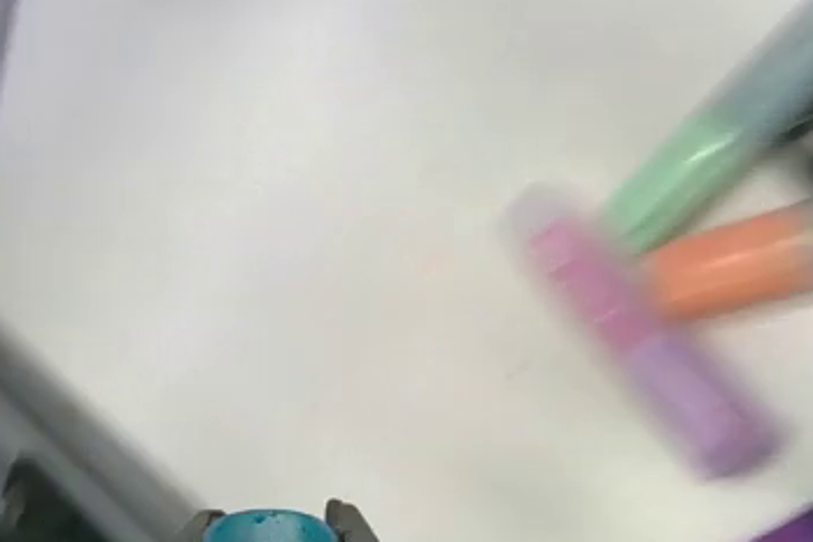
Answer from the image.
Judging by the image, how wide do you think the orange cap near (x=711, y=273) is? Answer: 2.4 cm
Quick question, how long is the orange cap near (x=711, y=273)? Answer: 4.4 cm
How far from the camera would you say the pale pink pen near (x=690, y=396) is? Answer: 26.5 cm
